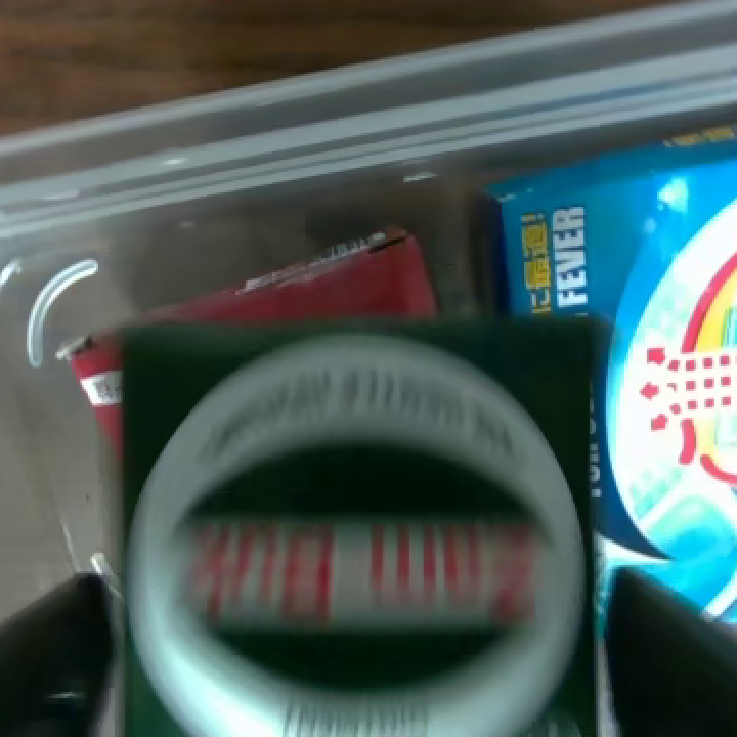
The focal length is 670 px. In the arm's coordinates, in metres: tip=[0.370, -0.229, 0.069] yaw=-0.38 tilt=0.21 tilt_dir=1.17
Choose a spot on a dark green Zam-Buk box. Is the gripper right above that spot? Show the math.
Dark green Zam-Buk box: pixel (359, 533)
Spot straight below the gripper: (338, 605)
Gap right in the picture ≈ 0.002 m
Gap up in the picture ≈ 0.017 m
Picture right, in the arm's axes = (cos(yaw), sin(yaw)) = (cos(-0.38), sin(-0.38)) = (0.929, -0.371)
Picture up, in the arm's axes = (-sin(yaw), cos(yaw)) = (0.371, 0.929)
Move = gap right · picture right + gap up · picture up = 0.002 · (0.929, -0.371) + 0.017 · (0.371, 0.929) = (0.008, 0.015) m
New position = tip + move = (0.370, -0.229) + (0.008, 0.015) = (0.378, -0.214) m
Distance to move = √(0.008² + 0.015²) = 0.017 m
Lined up (within 0.02 m)? 0.017 < 0.02, so yes
